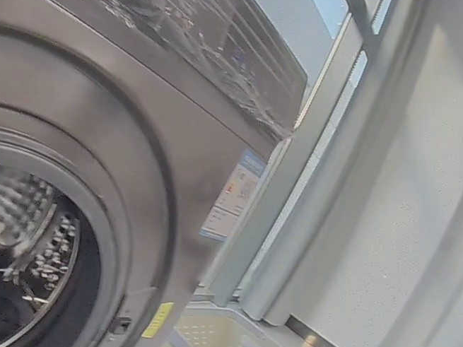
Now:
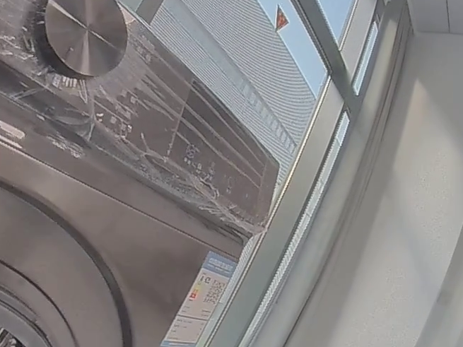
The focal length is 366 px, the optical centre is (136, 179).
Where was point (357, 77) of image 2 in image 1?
[377, 16]
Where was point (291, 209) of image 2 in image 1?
[305, 141]
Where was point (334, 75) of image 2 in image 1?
[355, 13]
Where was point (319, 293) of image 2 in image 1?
[326, 228]
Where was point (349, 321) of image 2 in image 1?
[353, 257]
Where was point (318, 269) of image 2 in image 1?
[327, 204]
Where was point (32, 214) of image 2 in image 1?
[105, 95]
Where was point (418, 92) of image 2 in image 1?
[438, 37]
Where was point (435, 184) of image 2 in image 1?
[447, 130]
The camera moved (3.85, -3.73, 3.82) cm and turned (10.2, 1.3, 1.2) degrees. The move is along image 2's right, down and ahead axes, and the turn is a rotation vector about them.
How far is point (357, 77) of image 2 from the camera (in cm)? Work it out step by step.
In image 1: (377, 16)
Lens distortion: too large to triangulate
Depth ≈ 210.0 cm
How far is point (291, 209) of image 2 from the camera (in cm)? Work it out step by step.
In image 1: (305, 141)
Lens distortion: too large to triangulate
Depth ≈ 201.4 cm
